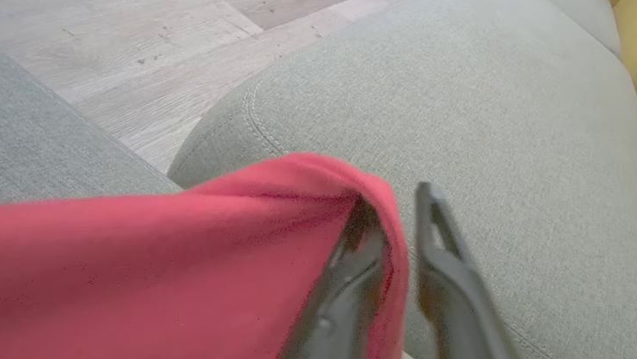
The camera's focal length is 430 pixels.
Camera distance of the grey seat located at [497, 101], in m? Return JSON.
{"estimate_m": 0.501}
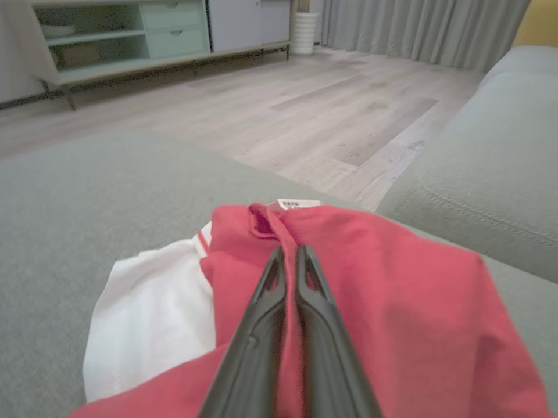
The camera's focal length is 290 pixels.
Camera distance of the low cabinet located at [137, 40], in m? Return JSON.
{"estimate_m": 1.811}
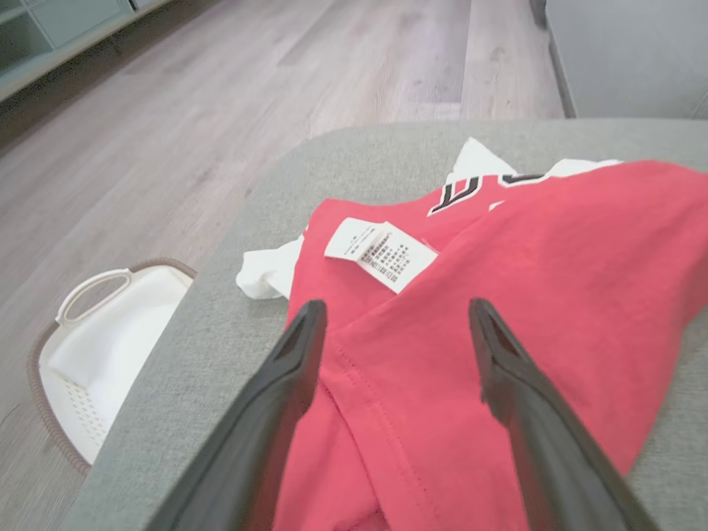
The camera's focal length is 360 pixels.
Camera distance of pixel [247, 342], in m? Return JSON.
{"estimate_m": 0.216}
